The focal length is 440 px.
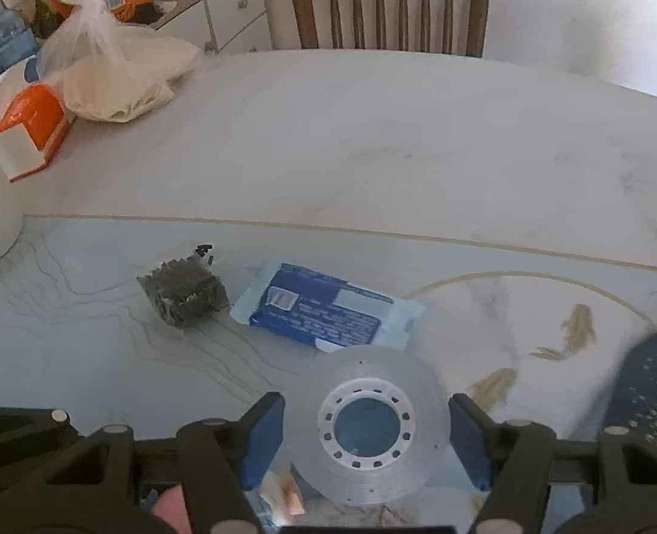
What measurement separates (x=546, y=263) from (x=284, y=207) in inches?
7.16

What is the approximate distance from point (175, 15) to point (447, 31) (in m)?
0.605

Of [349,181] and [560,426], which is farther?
[349,181]

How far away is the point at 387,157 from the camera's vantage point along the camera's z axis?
1.122 feet

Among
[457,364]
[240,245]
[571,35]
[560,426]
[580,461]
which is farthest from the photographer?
[571,35]

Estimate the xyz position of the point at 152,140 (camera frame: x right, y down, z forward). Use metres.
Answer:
(-0.175, -0.126, 0.410)

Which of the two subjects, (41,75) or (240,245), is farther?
(41,75)

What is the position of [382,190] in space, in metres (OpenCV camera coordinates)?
(0.038, -0.054, 0.317)

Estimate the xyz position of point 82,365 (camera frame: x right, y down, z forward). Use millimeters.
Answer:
(-157, 59, 250)

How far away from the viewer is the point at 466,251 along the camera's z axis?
27.2 centimetres

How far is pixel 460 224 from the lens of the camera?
0.287 meters

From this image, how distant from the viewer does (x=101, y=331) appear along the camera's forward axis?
0.266 metres

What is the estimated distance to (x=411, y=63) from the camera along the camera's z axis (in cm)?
45.1

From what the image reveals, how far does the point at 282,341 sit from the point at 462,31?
94.9cm

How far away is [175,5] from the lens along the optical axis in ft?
2.222

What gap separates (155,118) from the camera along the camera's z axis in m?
0.442

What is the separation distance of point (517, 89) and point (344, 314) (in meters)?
0.319

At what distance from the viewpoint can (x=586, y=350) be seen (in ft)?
0.709

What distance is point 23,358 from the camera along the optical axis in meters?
0.260

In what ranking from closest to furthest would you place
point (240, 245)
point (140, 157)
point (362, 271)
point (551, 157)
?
1. point (362, 271)
2. point (240, 245)
3. point (551, 157)
4. point (140, 157)

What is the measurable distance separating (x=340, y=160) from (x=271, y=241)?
95mm

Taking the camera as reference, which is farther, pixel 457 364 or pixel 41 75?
pixel 41 75

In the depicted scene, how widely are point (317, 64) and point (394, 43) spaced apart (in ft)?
2.066
